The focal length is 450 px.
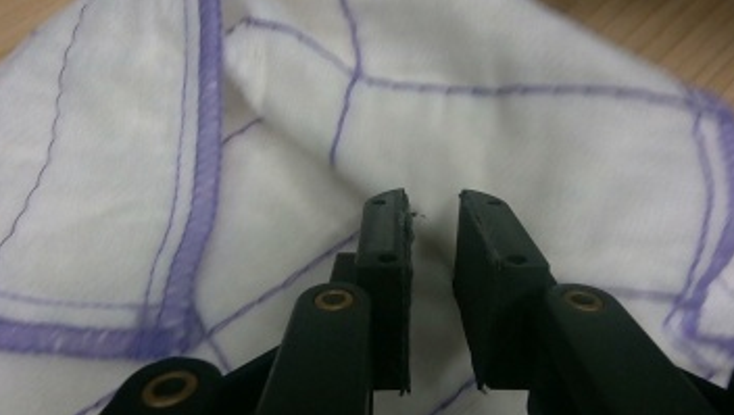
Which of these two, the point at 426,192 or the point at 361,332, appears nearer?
the point at 361,332

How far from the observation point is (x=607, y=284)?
0.10m

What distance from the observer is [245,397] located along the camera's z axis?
0.06m

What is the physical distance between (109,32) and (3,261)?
0.08m

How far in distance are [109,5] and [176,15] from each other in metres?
0.03

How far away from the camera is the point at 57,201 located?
0.13 metres

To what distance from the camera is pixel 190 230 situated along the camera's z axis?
12.4cm

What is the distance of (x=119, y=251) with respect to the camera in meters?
0.12

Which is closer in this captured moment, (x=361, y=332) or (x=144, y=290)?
(x=361, y=332)

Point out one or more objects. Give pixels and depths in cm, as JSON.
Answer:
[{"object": "cloth", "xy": [532, 142], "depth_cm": 11.4}]

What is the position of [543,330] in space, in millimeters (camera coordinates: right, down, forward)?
(26, 18, 66)

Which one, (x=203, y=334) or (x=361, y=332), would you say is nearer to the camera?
(x=361, y=332)

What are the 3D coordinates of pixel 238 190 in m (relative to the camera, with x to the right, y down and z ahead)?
(-0.032, -0.004, 0.115)

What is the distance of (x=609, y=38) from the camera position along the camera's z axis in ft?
0.47

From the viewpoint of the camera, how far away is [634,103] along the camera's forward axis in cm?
11.7

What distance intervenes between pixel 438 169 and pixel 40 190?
0.11 metres

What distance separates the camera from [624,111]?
0.12 metres

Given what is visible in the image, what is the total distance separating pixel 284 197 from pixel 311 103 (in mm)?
28
